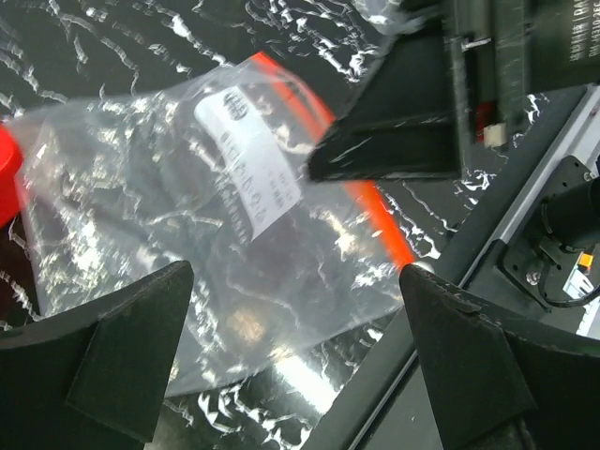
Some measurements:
Q: Estimate the camera's range to point (x=372, y=44). Use cm. Number only.
A: 43.7
Q: Estimate the camera's range to point (x=507, y=207). Use cm. Number only.
A: 41.3
Q: Estimate the camera's range to point (x=111, y=165). Use cm. Number only.
A: 31.5
Q: Estimate the camera's range to point (x=63, y=37). Use cm. Number only.
A: 34.3
Q: Estimate the camera's range to point (x=214, y=369). Use cm. Number only.
A: 28.4
